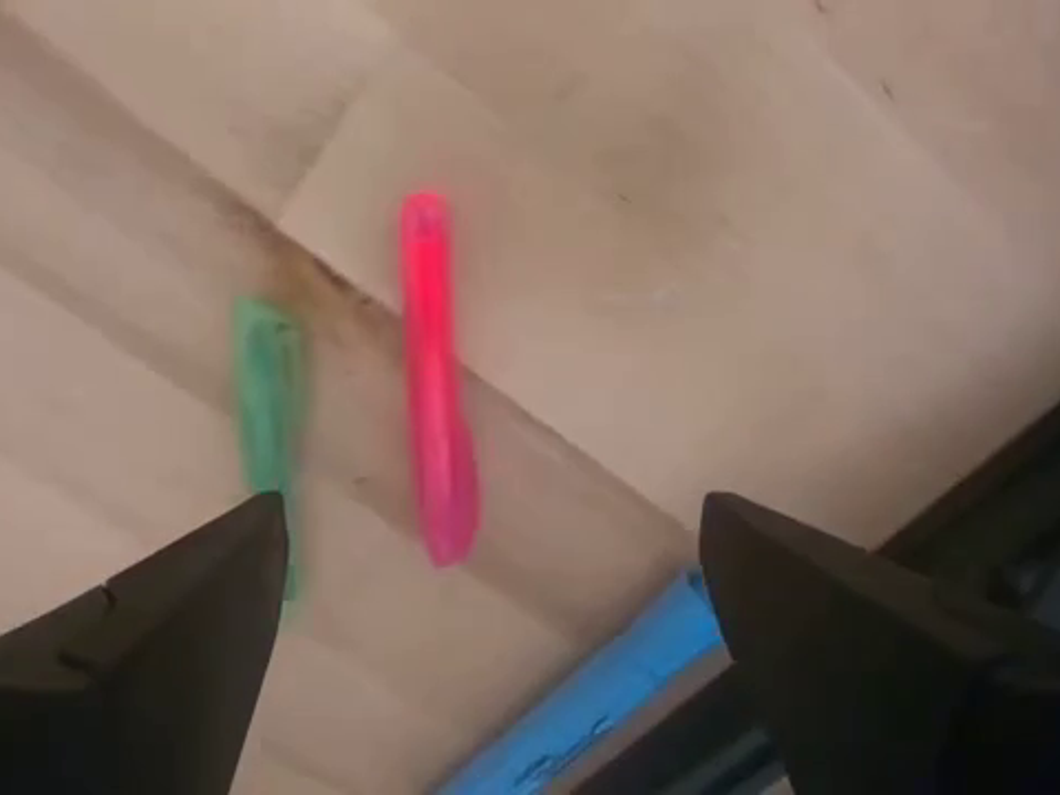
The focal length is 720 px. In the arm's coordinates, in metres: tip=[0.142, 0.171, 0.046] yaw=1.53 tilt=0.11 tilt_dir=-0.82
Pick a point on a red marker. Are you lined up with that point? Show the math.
Red marker: pixel (436, 380)
Spot straight below the gripper: (496, 374)
Offset right in the picture ≈ -0.013 m
Offset up in the picture ≈ 0.000 m
Picture right, in the arm's axes = (cos(yaw), sin(yaw)) = (cos(1.53), sin(1.53)) = (0.041, 0.999)
Picture up, in the arm's axes = (-sin(yaw), cos(yaw)) = (-0.999, 0.041)
Move = offset right × picture right + offset up × picture up = -0.013 × (0.041, 0.999) + 0.000 × (-0.999, 0.041) = (-0.001, -0.013) m
Target = tip + move = (0.142, 0.171) + (-0.001, -0.013) = (0.141, 0.158) m
Distance to move = √((-0.001)² + (-0.013)²) = 0.013 m
Lined up (within 0.02 m)? 0.013 < 0.02, so yes
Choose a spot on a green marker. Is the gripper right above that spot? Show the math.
Green marker: pixel (268, 431)
Spot straight below the gripper: (496, 374)
Offset right in the picture ≈ -0.052 m
Offset up in the picture ≈ -0.014 m
Picture right, in the arm's axes = (cos(yaw), sin(yaw)) = (cos(1.53), sin(1.53)) = (0.041, 0.999)
Picture up, in the arm's axes = (-sin(yaw), cos(yaw)) = (-0.999, 0.041)
Move = offset right × picture right + offset up × picture up = -0.052 × (0.041, 0.999) + (-0.014) × (-0.999, 0.041) = (0.012, -0.053) m
Target = tip + move = (0.142, 0.171) + (0.012, -0.053) = (0.154, 0.118) m
Distance to move = √(0.012² + (-0.053)²) = 0.054 m
Lined up (within 0.02 m)? 0.054 ≥ 0.02, so no
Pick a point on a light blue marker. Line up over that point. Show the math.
Light blue marker: pixel (581, 685)
Spot straight below the gripper: (496, 374)
Offset right in the picture ≈ 0.026 m
Offset up in the picture ≈ -0.084 m
Picture right, in the arm's axes = (cos(yaw), sin(yaw)) = (cos(1.53), sin(1.53)) = (0.041, 0.999)
Picture up, in the arm's axes = (-sin(yaw), cos(yaw)) = (-0.999, 0.041)
Move = offset right × picture right + offset up × picture up = 0.026 × (0.041, 0.999) + (-0.084) × (-0.999, 0.041) = (0.085, 0.023) m
Target = tip + move = (0.142, 0.171) + (0.085, 0.023) = (0.227, 0.194) m
Distance to move = √(0.085² + 0.023²) = 0.088 m
Lined up before moving (within 0.02 m)? 0.088 ≥ 0.02, so no
